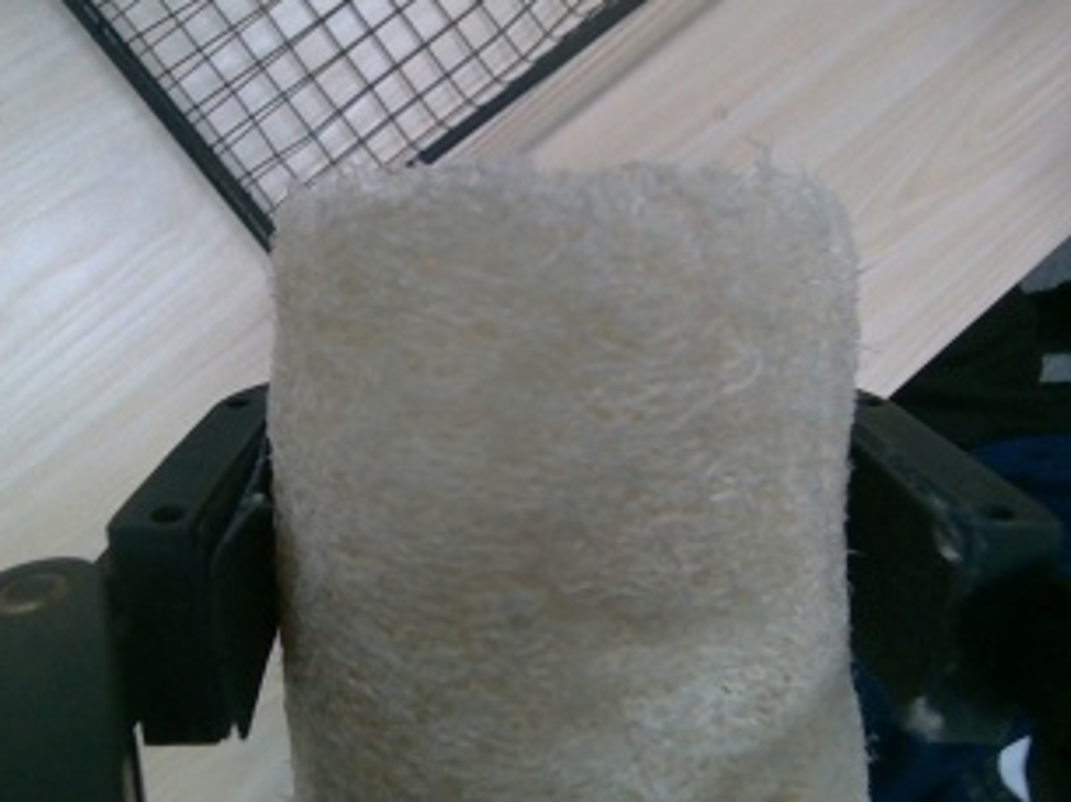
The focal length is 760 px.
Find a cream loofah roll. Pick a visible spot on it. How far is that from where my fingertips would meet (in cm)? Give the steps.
Where the fingertips would meet: pixel (537, 432), depth: about 11.4 cm
Cream loofah roll: pixel (561, 372), depth: about 6.2 cm
Ahead = object depth - fingertip depth = 6.2 - 11.4 = -5.2 cm
Right of the fingertips: about -0.2 cm
Down from the fingertips: about -0.8 cm
Straight-line distance = sqrt(ahead^2 + right^2 + down^2) = sqrt((-5.2)^2 + (-0.2)^2 + (-0.8)^2) = 5.3 cm
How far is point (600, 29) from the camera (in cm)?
28.1
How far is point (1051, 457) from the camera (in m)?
0.42
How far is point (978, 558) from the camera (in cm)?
6.7
